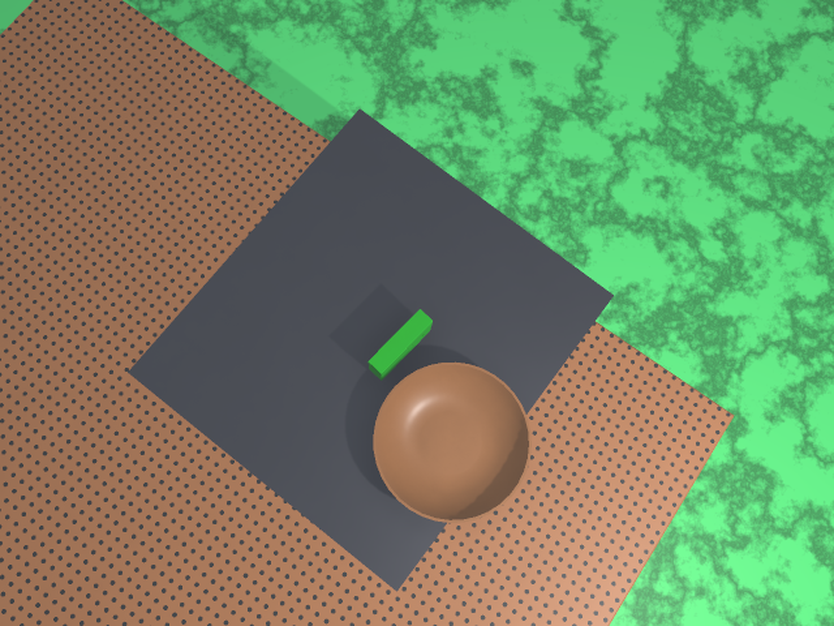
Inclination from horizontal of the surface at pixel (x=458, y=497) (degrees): 34
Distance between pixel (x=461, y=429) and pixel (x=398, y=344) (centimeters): 13.0
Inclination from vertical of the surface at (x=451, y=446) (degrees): 90
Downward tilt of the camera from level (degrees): 77
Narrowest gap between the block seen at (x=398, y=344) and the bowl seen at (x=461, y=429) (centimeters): 1.9
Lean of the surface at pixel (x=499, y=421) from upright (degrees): 57
